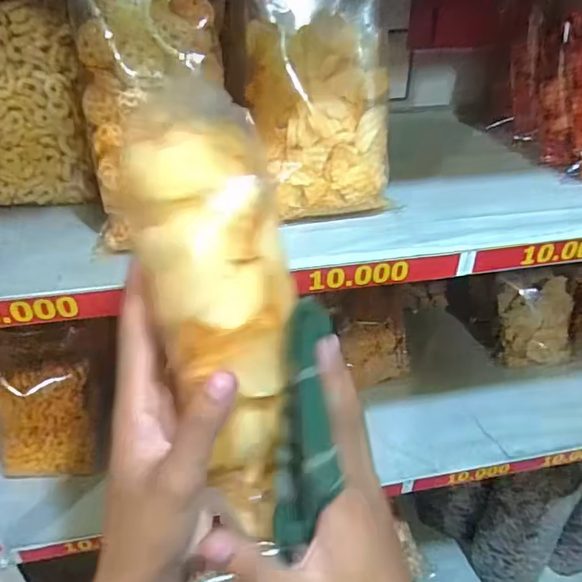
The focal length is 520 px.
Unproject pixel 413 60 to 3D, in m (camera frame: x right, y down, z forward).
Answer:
(0.185, -0.349, 0.788)

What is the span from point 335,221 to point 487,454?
42.1 centimetres

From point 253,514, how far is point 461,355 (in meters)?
0.661

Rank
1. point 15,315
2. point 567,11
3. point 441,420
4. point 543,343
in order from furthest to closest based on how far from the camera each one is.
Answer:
point 543,343 > point 441,420 > point 567,11 > point 15,315

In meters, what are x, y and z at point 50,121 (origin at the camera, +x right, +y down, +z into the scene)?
(-0.238, -0.167, 0.513)

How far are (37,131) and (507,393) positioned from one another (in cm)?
77.4

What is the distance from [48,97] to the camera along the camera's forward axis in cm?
50.4

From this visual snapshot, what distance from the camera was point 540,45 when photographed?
0.659 m

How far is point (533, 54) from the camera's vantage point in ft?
2.198

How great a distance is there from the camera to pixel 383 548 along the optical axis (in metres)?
0.276

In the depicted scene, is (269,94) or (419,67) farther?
(419,67)

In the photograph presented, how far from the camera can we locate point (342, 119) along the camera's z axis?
49.0 cm

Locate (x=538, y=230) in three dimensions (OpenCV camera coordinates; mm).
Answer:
(247, -61, 523)

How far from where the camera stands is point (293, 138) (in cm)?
49.0

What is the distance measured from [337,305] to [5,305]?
471 mm

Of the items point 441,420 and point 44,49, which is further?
point 441,420

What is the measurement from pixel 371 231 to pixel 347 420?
0.924 ft

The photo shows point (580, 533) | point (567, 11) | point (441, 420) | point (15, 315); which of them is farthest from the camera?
point (580, 533)

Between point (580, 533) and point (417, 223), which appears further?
point (580, 533)

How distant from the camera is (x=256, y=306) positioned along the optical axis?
276 millimetres

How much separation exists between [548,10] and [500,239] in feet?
1.157

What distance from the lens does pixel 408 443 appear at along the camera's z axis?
0.730 meters

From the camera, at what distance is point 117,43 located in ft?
1.355
